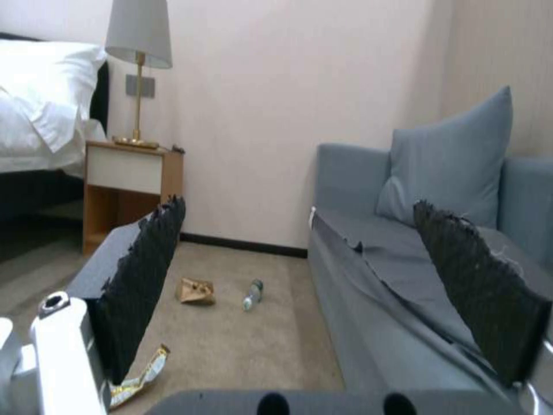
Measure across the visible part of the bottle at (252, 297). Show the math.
Actual size: about 14.4 cm
Edges: (246, 310), (261, 281)
Size in pixels = sqrt((261 - 246)^2 + (310 - 281)^2) = 33 px
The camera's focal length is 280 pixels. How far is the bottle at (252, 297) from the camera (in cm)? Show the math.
Depth = focal length * actual size / size in pixels = 280 * 14.4 / 33 = 122.2 cm
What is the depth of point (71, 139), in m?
1.186
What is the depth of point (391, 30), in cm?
173.2
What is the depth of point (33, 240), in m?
1.464
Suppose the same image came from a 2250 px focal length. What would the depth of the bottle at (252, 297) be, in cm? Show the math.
Depth = focal length * actual size / size in pixels = 2250 * 14.4 / 33 = 981.8 cm
